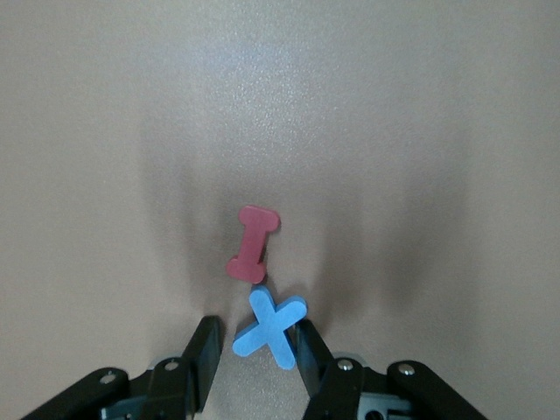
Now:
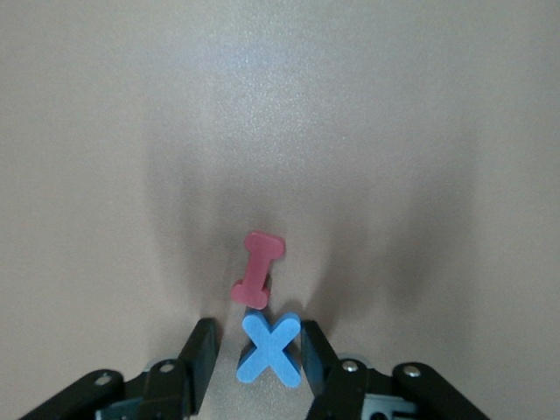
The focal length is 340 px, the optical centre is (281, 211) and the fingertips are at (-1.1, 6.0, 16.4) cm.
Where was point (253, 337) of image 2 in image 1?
[256, 312]
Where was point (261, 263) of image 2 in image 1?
[256, 236]
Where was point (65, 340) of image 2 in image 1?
[68, 339]
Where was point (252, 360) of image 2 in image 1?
[251, 336]
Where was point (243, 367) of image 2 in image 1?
[240, 341]
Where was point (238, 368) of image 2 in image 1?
[234, 341]
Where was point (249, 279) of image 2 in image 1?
[244, 253]
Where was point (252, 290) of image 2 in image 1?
[248, 263]
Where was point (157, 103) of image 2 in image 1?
[153, 102]
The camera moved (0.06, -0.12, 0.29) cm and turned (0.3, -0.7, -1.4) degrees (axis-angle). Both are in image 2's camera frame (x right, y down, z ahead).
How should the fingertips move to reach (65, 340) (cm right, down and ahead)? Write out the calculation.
Same point in image 1: (68, 339)
Lens distortion: small
Without the rotation = (68, 339) rotated by (-0.3, 0.7, 1.4) degrees = (70, 335)
Parallax in x = 70 - 65 = 5 px, too small to triangulate
Depth by eye ≈ 16.2 cm
Right of the camera ≈ -10.5 cm
Down from the camera ≈ 6.3 cm
From the fingertips = (right, down, depth) - fingertips = (-10.5, 6.3, 16.2) - (-1.1, 6.0, 16.4) = (-9.4, 0.3, -0.2) cm
If I closed now, would that point be between the fingertips? no
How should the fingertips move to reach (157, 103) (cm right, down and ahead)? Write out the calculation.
Same point in image 1: (153, 102)
Lens distortion: small
Without the rotation = (153, 102) rotated by (-0.3, 0.7, 1.4) degrees = (161, 101)
Parallax in x = 161 - 157 = 4 px, too small to triangulate
Depth by eye ≈ 14.6 cm
Right of the camera = (x - centre x) · depth / focal length = (157 - 281) · 14.6 / 340 = -5.3 cm
Down from the camera = (y - centre y) · depth / focal length = (103 - 211) · 14.6 / 340 = -4.6 cm
From the fingertips = (right, down, depth) - fingertips = (-5.3, -4.6, 14.6) - (-1.1, 6.0, 16.4) = (-4.2, -10.6, -1.8) cm
If I closed now, would that point be between the fingertips? no
